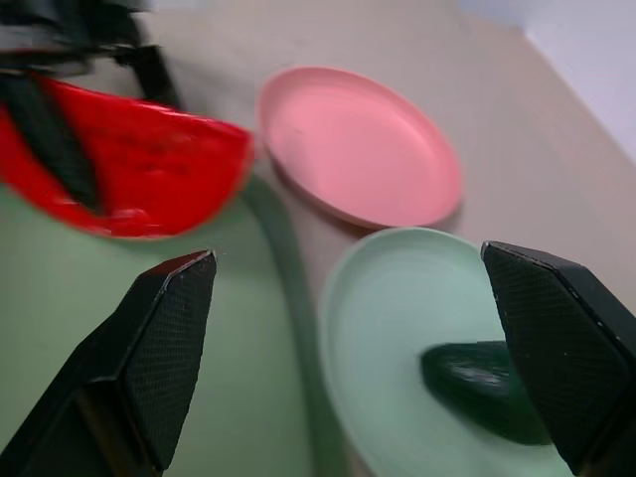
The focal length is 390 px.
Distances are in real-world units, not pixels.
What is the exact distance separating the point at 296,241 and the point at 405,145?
185 millimetres

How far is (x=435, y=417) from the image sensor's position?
0.738 feet

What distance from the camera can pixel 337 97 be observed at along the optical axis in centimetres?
39.4

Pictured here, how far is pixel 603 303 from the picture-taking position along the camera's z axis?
6.5 centimetres

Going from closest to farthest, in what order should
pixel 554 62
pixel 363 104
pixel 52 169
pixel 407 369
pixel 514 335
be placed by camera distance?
pixel 514 335 → pixel 52 169 → pixel 407 369 → pixel 363 104 → pixel 554 62

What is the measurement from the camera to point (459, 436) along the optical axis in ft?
0.73

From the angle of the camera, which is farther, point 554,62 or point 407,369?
point 554,62

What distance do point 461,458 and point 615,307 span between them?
0.625ft

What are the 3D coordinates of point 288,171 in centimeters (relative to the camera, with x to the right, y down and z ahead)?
(-1.8, -5.1, 30.2)

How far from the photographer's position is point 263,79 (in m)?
0.38

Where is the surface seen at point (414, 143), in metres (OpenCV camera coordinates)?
(0.103, -0.095, 0.393)

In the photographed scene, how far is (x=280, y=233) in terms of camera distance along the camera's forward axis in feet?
0.89

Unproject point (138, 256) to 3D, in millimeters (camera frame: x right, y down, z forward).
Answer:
(-100, 11, 225)

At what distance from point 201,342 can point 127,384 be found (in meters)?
0.03

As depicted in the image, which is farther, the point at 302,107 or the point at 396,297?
the point at 302,107

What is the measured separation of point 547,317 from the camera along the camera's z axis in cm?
7.5

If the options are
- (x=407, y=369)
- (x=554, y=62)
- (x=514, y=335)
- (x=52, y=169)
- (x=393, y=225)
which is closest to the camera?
(x=514, y=335)

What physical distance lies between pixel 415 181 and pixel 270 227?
0.16 meters

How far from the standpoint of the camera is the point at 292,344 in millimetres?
219

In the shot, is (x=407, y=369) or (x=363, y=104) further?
(x=363, y=104)

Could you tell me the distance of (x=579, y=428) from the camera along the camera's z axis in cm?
6.6

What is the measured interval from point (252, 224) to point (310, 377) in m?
0.11

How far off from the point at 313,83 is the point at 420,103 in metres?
0.14
